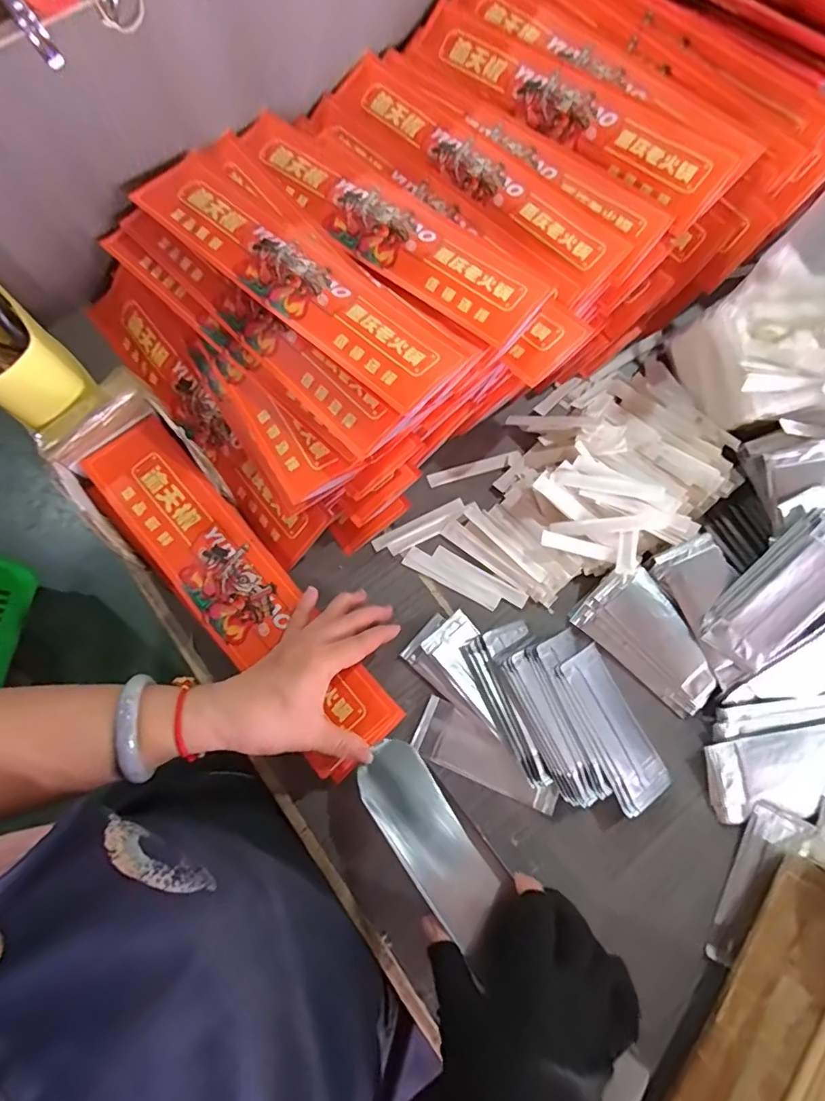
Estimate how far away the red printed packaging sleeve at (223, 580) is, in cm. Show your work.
Edge pixels: (117, 436), (371, 745)
Real size parallel to the image plane ≈ 34.0 cm
Apparent size = √((371 − 117)² + (745 − 436)²) = 400 px
Focal length ≈ 520 px
Depth = focal length × real size ÷ apparent size = 520 × 34.0 ÷ 400 = 44.2 cm
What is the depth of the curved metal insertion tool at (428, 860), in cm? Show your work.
Edge pixels: (372, 750), (484, 925)
Real size parallel to the image plane ≈ 15.5 cm
Apparent size = √((484 − 372)² + (925 − 750)²) = 208 px
Depth = focal length × real size ÷ apparent size = 520 × 15.5 ÷ 208 = 38.8 cm
